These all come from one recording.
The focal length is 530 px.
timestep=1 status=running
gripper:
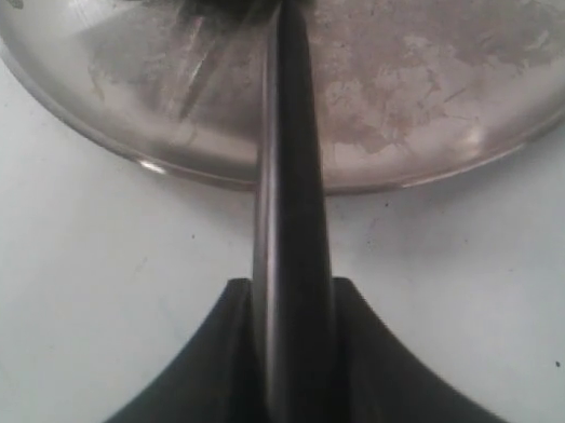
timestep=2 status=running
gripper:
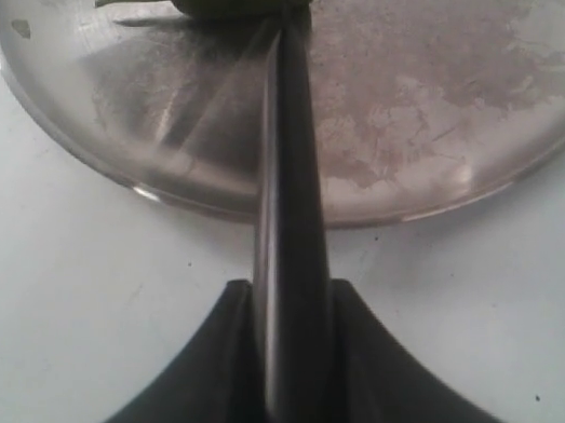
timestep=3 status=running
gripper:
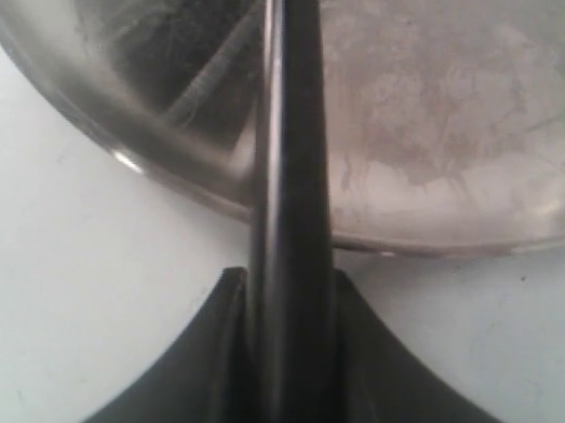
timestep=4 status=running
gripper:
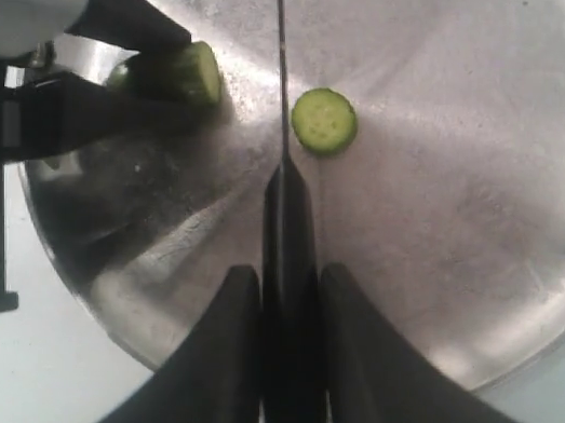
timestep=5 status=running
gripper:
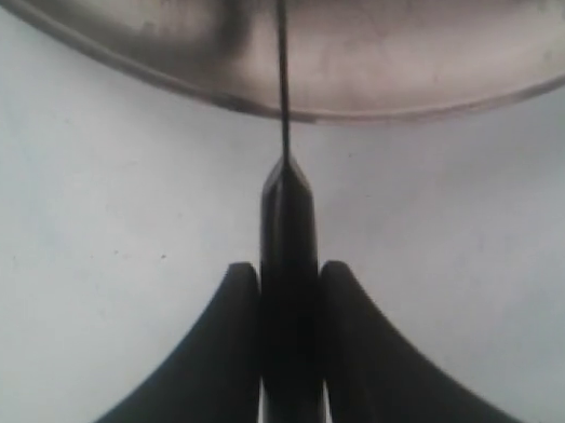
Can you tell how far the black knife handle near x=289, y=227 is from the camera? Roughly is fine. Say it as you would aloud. Twelve centimetres
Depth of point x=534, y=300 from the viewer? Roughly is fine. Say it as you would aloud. Nineteen centimetres
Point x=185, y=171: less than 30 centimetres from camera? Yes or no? Yes
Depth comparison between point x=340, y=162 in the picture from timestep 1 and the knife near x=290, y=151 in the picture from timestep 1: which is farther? Point x=340, y=162 in the picture from timestep 1
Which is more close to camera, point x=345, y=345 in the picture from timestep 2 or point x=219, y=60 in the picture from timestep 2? Point x=345, y=345 in the picture from timestep 2
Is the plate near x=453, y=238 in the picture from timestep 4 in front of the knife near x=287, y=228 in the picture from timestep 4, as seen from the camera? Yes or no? No
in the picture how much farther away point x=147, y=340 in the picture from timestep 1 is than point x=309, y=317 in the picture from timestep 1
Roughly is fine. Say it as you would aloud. Seven centimetres
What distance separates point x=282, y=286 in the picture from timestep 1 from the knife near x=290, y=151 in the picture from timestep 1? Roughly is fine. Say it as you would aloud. Three centimetres
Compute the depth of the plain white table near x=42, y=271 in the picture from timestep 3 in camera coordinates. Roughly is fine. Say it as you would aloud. Fifteen centimetres
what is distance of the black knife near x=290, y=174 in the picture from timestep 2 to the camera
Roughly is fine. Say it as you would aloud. Eleven centimetres
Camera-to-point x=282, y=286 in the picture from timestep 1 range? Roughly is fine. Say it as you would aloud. Nine centimetres
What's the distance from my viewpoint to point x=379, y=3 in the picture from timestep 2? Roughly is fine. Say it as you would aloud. Twenty-three centimetres
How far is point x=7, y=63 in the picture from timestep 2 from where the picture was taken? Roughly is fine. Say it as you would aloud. Twenty centimetres
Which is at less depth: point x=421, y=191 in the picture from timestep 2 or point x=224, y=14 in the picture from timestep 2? Point x=421, y=191 in the picture from timestep 2
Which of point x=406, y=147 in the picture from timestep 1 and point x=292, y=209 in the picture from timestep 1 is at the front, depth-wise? Point x=292, y=209 in the picture from timestep 1
